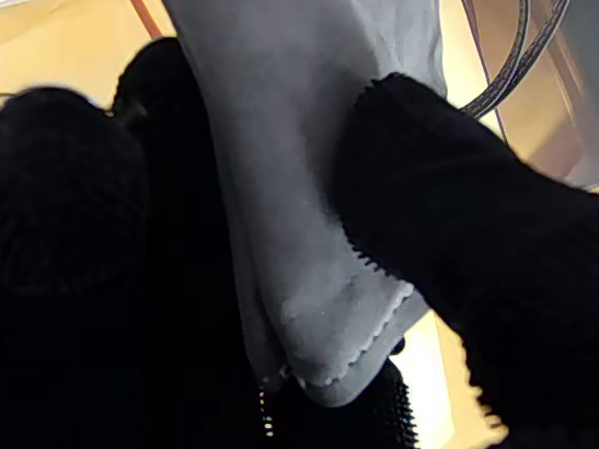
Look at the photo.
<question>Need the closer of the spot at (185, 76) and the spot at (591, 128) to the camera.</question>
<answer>spot at (185, 76)</answer>
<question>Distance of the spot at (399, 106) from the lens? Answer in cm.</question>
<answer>9.4</answer>
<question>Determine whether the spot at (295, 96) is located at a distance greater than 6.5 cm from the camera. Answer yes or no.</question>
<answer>Yes</answer>
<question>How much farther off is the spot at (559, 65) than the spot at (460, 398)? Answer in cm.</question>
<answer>13.2</answer>
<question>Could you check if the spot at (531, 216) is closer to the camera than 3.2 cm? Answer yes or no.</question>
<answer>No</answer>
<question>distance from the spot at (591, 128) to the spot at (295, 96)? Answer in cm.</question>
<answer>86.6</answer>
